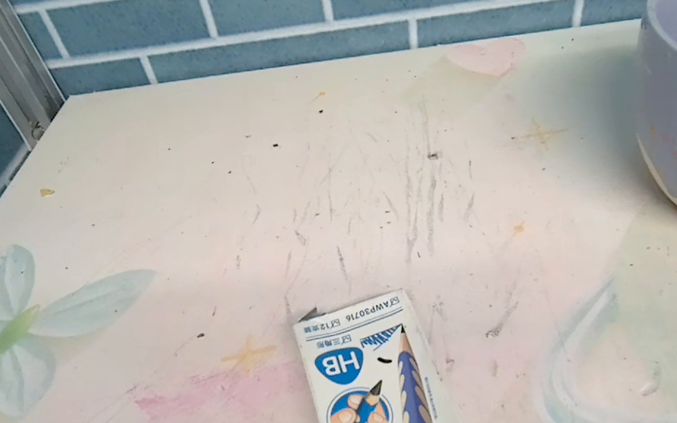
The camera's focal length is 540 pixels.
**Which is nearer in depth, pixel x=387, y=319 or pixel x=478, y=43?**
pixel x=387, y=319

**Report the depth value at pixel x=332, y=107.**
363 mm

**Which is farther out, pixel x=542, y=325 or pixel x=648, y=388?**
pixel x=542, y=325

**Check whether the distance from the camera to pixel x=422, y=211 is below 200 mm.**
nope

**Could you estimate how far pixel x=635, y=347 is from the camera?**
195 mm

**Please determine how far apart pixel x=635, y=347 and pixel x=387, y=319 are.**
97 mm

